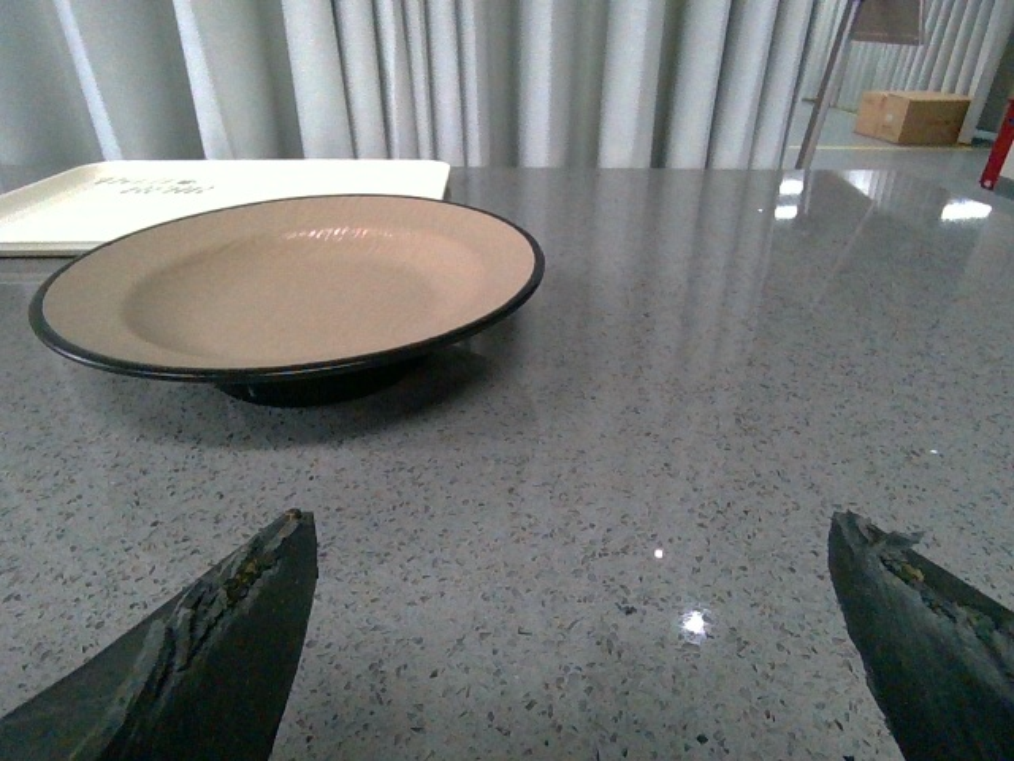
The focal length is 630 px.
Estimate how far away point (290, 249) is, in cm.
37.2
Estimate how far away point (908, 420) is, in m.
0.27
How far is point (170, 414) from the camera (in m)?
0.28
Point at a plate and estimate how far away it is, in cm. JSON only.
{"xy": [319, 286], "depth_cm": 35.1}
